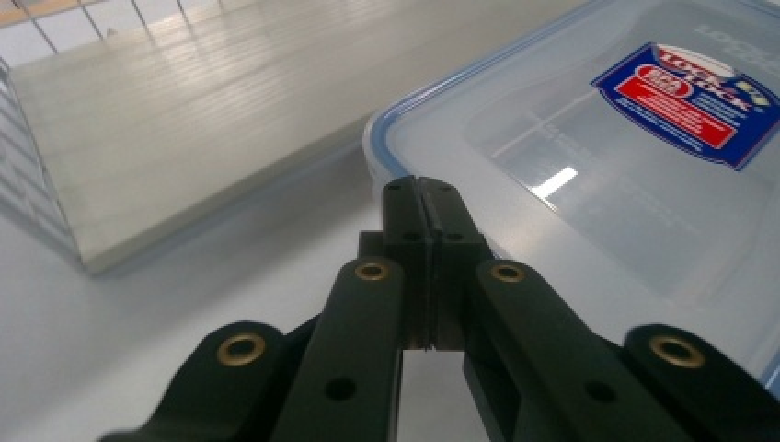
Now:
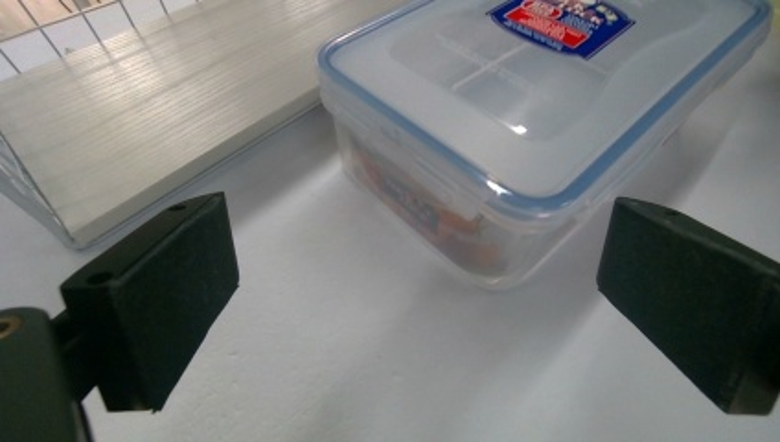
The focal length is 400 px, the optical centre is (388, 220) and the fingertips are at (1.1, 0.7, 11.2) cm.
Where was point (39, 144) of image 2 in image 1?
[65, 143]
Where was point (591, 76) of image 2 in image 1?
[748, 200]
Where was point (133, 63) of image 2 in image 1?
[176, 55]
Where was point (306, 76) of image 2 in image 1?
[362, 99]
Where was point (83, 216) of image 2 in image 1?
[100, 240]
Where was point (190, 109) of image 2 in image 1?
[232, 120]
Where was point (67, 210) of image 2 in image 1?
[83, 231]
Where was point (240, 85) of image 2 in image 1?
[290, 97]
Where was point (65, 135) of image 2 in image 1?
[94, 135]
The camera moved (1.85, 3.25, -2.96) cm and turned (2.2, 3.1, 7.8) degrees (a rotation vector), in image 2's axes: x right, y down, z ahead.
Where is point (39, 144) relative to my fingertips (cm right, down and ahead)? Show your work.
In image 1: (65, 143)
Lens distortion: small
Corrected for the turn = (65, 143) rotated by (-2.2, -3.1, -7.8) degrees = (22, 203)
Shift in y = 203 - 144 = 59 px
Pixels from centre = 203 - 220 = -17 px
Depth = (focal length * move down - pixels from centre * move ahead) / shift = (400 * 3.25 - (-17) * (-2.96)) / 59 = (1300 - 50.32) / 59 = 1249.68 / 59 = 21.2 cm
Right of the camera: about -18.7 cm
Down from the camera: about -4.1 cm
From the fingertips = (right, down, depth) - fingertips = (-18.7, -4.1, 21.2) - (1.1, 0.7, 11.2) = (-19.8, -4.8, 10.0) cm
If I closed now, would that point be between the fingertips? no
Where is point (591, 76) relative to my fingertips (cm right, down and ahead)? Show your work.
In image 1: (748, 200)
Lens distortion: small
Corrected for the turn = (748, 200) rotated by (-2.2, -3.1, -7.8) degrees = (705, 171)
Shift in x = 705 - 591 = 114 px
Pixels from centre = 705 - 388 = 317 px
Depth = (focal length * move right - pixels from centre * move ahead) / shift = (400 * 1.85 - 317 * (-2.96)) / 114 = (740 - (-938.32)) / 114 = 1678.32 / 114 = 14.7 cm
Right of the camera = (x - centre x) * depth / focal length = (591 - 388) * 14.7 / 400 = 7.5 cm
Down from the camera = (y - centre y) * depth / focal length = (76 - 220) * 14.7 / 400 = -5.3 cm
From the fingertips = (right, down, depth) - fingertips = (7.5, -5.3, 14.7) - (1.1, 0.7, 11.2) = (6.4, -6.0, 3.5) cm
If I closed now, would that point be between the fingertips? no
